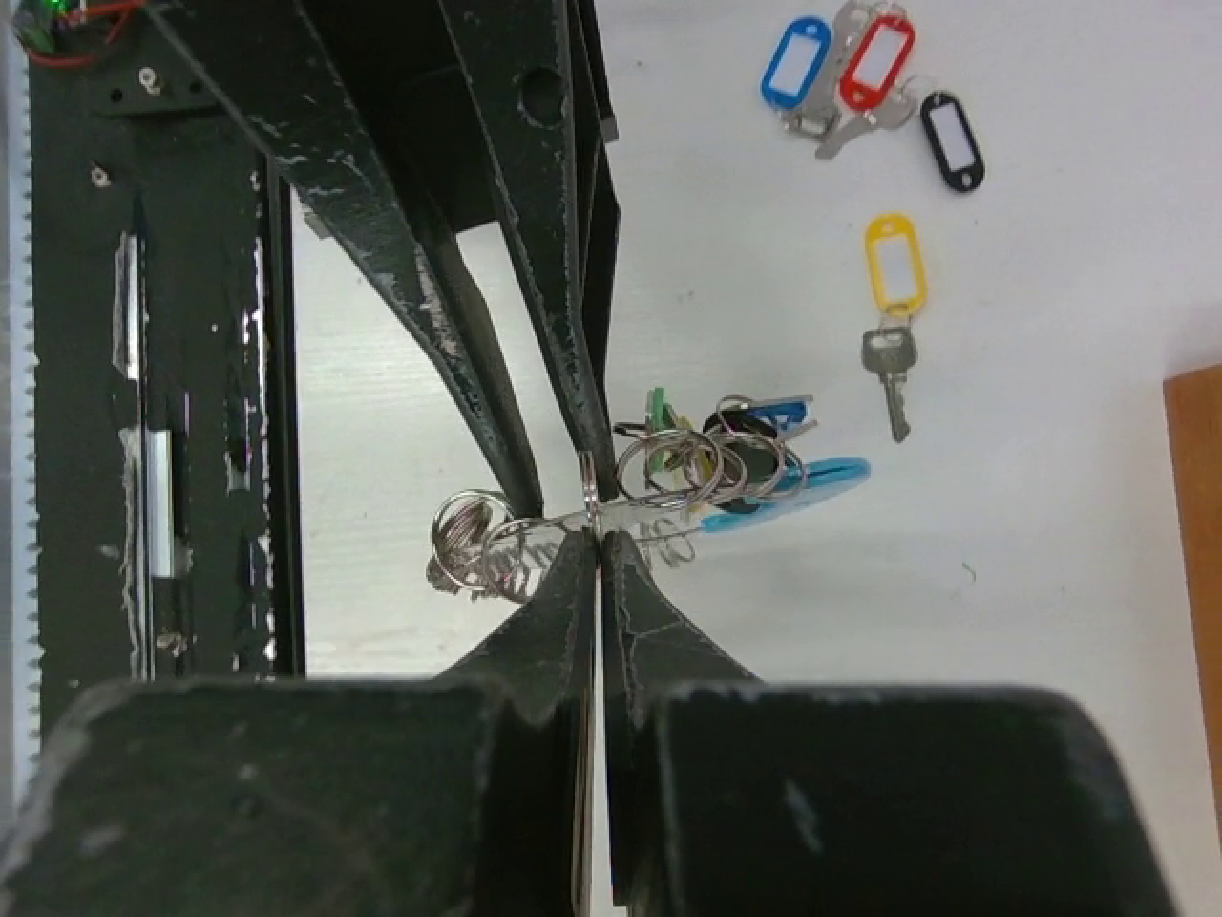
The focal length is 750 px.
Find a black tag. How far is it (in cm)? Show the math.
Pixel: (953, 140)
Opposite edges: (933, 94), (971, 191)
Size in pixels = sqrt((971 - 933)^2 + (191 - 94)^2) = 104 px
True size: about 4.7 cm
Distance from the camera = focal length * true size / size in pixels = 750 * 4.7 / 104 = 33.9 cm
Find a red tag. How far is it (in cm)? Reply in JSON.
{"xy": [879, 58], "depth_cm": 34.9}
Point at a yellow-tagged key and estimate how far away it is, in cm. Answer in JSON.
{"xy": [892, 268], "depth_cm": 34.1}
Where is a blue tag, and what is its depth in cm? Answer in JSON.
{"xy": [793, 63], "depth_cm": 34.9}
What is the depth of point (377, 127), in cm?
12.5
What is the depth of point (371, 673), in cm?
34.3
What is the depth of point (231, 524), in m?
0.350
